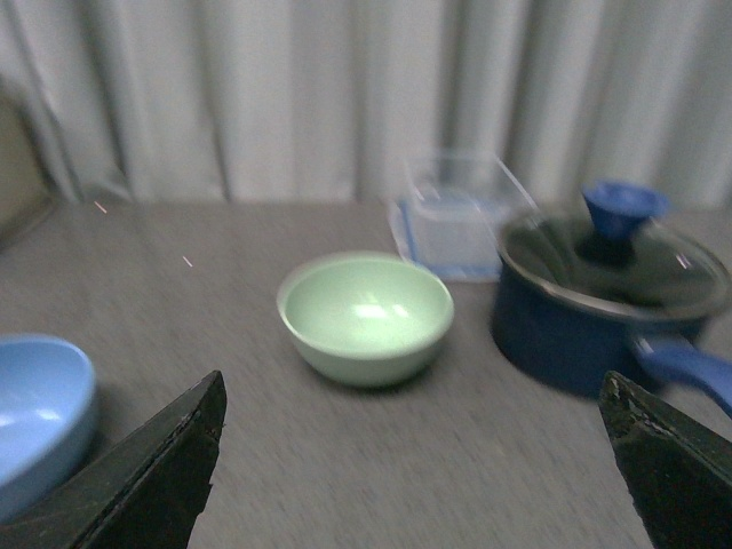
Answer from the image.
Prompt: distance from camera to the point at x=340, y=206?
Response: 647mm

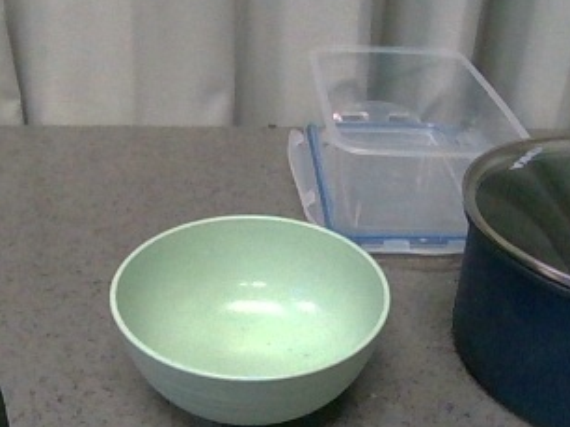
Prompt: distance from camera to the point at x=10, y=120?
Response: 692mm

